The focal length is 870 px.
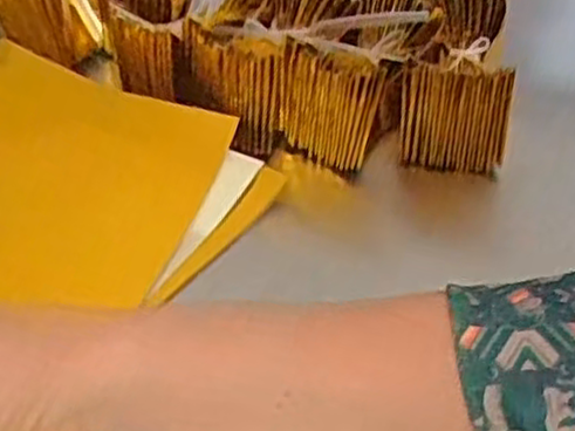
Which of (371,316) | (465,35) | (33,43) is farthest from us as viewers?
(33,43)

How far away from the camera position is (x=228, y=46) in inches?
20.75

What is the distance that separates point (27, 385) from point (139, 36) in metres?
0.28

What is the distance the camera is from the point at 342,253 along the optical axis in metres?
0.57

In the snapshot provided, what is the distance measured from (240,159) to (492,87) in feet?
0.53

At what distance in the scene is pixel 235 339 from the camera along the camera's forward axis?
33.9 cm

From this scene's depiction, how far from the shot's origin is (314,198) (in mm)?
550

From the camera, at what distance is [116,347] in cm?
32.7

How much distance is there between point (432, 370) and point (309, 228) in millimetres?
223

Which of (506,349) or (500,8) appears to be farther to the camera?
(500,8)

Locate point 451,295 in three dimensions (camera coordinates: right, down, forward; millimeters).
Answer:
(67, 33, 353)

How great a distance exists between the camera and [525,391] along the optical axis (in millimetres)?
330

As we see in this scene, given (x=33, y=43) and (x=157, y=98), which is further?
(x=33, y=43)

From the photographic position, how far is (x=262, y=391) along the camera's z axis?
0.34 meters

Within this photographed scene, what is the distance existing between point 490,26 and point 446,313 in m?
0.26

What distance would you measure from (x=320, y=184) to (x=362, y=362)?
21.5cm

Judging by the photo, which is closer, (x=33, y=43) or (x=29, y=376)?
(x=29, y=376)

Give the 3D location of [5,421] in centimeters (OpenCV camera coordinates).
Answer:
(-9.5, 7.0, 31.6)

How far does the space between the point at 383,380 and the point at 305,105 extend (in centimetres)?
23.4

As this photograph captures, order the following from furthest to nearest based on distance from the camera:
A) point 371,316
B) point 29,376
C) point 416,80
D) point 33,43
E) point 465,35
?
point 33,43
point 465,35
point 416,80
point 371,316
point 29,376

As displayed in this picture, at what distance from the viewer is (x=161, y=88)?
1.843 feet

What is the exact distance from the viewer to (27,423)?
0.32 meters

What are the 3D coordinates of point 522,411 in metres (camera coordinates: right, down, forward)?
(0.092, 0.077, 0.332)
